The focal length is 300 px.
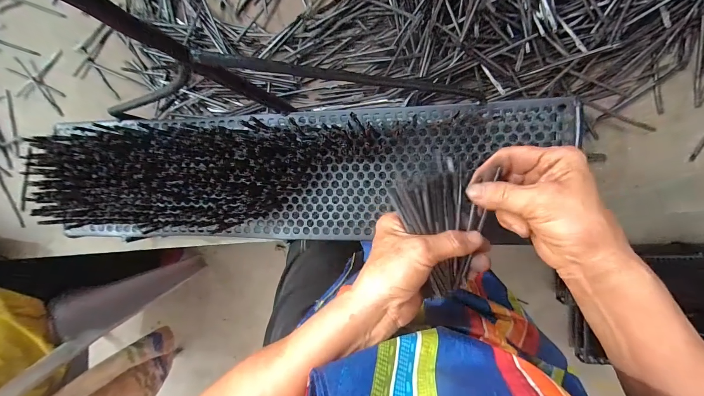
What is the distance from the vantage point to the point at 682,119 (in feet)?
1.142

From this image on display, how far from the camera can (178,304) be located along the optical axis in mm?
1111

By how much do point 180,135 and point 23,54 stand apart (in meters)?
0.385

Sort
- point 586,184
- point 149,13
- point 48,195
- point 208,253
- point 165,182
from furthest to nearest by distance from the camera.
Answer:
point 208,253 > point 149,13 > point 48,195 > point 165,182 > point 586,184

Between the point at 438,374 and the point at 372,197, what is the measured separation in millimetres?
173

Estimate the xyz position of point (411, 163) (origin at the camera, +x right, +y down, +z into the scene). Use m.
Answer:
(0.064, -0.037, 0.315)

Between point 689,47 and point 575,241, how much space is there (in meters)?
0.331

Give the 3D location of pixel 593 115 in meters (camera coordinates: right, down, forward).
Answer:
(0.291, -0.100, 0.357)

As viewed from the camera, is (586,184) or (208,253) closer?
(586,184)

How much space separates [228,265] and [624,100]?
49.60 inches

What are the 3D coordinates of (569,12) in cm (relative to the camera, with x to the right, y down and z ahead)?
(24.8, -21.2, 33.9)

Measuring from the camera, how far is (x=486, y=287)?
1.484 feet

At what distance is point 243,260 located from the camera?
125.3cm

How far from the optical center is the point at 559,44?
1.103 feet

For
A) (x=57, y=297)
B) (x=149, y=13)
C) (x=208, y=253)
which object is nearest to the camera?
(x=149, y=13)

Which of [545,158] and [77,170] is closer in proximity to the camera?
[545,158]

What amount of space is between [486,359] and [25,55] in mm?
728

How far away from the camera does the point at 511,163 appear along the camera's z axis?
246mm

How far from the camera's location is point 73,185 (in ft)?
1.057

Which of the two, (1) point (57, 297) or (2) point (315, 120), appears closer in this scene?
(2) point (315, 120)

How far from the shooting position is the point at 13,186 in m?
0.487

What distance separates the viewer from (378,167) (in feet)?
1.054

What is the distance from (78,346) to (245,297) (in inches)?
27.44
